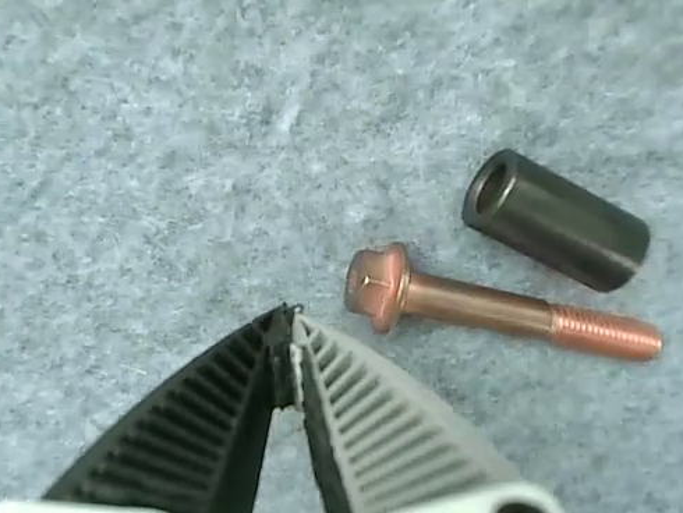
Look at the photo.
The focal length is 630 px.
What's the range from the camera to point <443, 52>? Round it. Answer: 12 centimeters.
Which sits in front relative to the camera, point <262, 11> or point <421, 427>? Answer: Point <421, 427>.
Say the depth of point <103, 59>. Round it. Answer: 12 centimeters.
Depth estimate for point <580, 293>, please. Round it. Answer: 15 centimeters.
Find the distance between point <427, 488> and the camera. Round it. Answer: 8 centimeters.
